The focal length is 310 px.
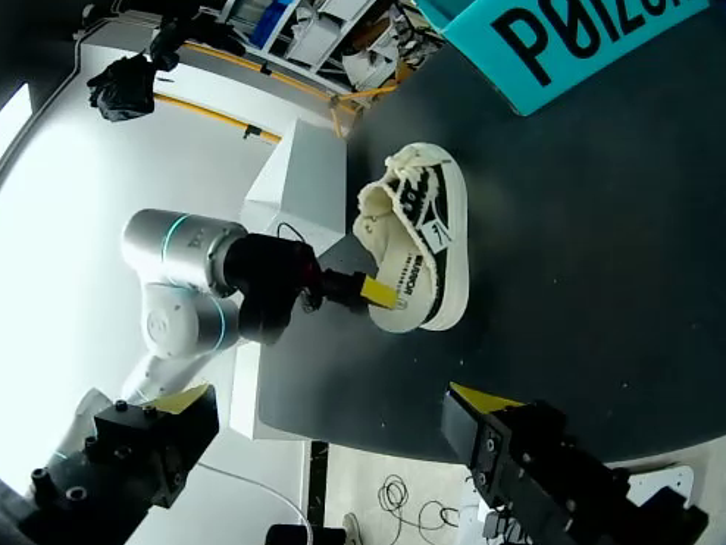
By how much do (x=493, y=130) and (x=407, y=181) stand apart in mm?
148

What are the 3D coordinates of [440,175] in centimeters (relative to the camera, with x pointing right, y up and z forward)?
(9.5, 11.7, 35.6)

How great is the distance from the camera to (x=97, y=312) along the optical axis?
3.690ft

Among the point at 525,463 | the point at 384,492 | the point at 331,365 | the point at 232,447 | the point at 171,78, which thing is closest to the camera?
the point at 525,463

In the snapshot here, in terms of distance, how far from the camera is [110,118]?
1.050 m

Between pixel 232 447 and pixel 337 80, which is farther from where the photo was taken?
pixel 337 80

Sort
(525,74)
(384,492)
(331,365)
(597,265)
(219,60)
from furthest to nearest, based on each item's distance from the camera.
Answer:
(219,60) > (384,492) > (331,365) > (525,74) > (597,265)

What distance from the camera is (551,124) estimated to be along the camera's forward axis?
0.276 m

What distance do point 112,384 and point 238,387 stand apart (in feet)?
2.217

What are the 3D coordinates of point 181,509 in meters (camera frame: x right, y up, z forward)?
(-0.933, -1.272, 1.073)

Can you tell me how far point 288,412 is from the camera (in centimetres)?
60.0

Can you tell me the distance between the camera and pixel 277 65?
1.984 m

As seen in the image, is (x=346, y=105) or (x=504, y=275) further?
(x=346, y=105)

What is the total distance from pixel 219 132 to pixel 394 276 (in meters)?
2.011

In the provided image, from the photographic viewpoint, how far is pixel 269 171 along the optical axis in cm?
78.3

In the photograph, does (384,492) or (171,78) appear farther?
(171,78)

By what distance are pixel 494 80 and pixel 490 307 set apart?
0.249 metres

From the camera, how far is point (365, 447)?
1.276 feet

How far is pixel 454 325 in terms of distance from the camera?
335 millimetres

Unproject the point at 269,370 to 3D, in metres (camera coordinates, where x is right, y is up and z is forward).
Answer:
(-0.235, -0.252, 0.738)

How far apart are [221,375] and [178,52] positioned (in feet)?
7.530

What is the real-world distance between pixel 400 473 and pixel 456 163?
1.321 meters

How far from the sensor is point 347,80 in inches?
93.84
